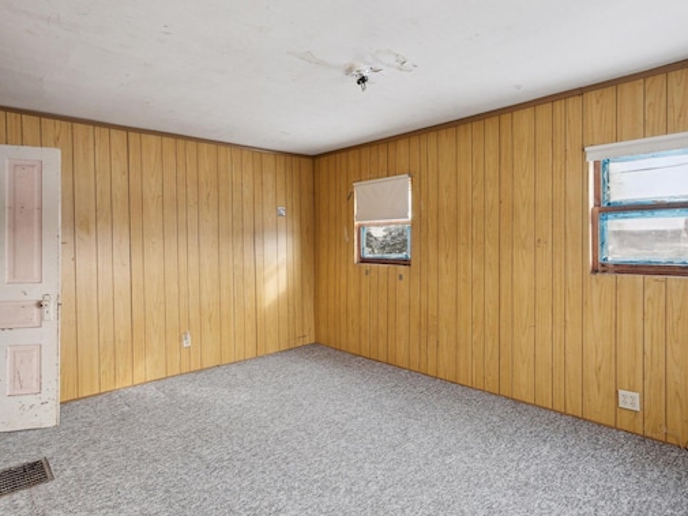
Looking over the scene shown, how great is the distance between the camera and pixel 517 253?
11.4 feet

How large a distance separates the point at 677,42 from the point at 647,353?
1876mm

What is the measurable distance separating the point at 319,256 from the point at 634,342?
11.5 feet

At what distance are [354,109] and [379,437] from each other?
2534 millimetres

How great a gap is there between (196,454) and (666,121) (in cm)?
363

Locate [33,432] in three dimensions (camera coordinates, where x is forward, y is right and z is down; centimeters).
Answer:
(308, -220, 124)

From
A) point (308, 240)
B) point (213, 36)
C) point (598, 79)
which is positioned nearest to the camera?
point (213, 36)

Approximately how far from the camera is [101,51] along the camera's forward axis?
8.10 feet

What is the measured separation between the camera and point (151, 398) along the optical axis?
12.3 feet

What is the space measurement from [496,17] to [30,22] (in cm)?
229

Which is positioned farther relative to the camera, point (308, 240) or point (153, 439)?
point (308, 240)

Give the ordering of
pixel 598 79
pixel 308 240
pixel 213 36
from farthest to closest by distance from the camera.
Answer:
pixel 308 240 > pixel 598 79 > pixel 213 36

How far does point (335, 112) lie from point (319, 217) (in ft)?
6.51

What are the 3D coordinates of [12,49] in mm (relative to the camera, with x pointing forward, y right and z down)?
(2449, -1848, -1165)

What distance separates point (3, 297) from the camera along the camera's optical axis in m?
3.08

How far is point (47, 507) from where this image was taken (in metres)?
2.23

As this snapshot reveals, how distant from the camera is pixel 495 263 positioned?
3.62 meters

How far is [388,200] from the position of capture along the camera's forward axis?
451 cm

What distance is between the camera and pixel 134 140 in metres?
4.05

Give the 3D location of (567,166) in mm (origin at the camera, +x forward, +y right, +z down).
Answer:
(3137, 1653, -673)

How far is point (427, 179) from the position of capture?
416 centimetres

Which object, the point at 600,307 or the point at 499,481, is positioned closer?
the point at 499,481

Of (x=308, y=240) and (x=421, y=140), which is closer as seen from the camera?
(x=421, y=140)
